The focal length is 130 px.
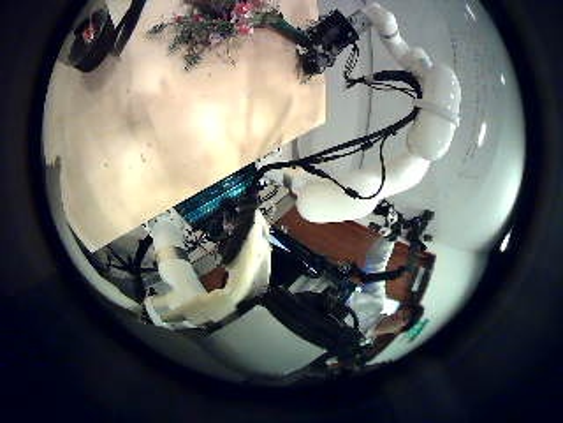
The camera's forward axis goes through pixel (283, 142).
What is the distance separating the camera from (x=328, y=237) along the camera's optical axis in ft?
4.035

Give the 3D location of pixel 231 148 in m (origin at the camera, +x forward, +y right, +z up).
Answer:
(0.372, -0.152, -0.017)

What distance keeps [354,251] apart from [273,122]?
1.498 metres

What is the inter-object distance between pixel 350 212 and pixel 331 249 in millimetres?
1338

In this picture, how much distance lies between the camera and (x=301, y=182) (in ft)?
1.292

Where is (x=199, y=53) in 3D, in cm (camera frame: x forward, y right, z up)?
(24.1, -19.7, 20.9)

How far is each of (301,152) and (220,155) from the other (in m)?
1.331

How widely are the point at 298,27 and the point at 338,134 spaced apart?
3.147ft

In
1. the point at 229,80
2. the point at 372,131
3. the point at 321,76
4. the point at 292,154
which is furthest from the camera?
the point at 292,154

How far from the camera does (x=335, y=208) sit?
253 mm

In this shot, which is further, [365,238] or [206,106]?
[365,238]

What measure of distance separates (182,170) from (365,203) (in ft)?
1.409

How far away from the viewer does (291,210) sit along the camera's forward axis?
1.640 m

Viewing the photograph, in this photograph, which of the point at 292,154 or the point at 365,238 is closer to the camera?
the point at 365,238

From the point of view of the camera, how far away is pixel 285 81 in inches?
17.95

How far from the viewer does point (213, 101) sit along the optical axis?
0.996ft

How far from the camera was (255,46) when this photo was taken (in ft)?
1.108

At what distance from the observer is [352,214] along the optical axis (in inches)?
9.46

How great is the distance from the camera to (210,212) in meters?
0.412

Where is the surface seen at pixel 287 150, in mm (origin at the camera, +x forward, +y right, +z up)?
(1660, 52, -96)

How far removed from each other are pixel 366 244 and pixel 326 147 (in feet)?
3.746

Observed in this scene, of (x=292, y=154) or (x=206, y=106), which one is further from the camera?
(x=292, y=154)

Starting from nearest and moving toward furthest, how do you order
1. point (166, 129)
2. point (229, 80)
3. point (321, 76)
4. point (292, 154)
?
point (166, 129) < point (229, 80) < point (321, 76) < point (292, 154)
